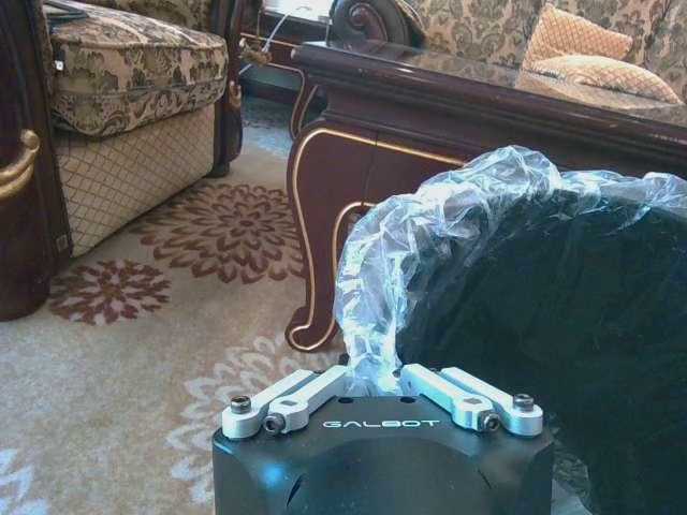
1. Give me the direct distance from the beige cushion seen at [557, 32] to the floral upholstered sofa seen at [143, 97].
Around 73.6 in.
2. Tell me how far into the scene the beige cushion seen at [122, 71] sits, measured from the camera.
Around 28.7 in.
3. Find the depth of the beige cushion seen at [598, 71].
Around 59.4 in.
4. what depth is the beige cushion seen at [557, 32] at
Around 74.2 in.
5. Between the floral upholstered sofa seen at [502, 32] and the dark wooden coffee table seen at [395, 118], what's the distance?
Around 71.9 in.
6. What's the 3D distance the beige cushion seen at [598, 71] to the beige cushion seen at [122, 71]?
Around 61.3 in.
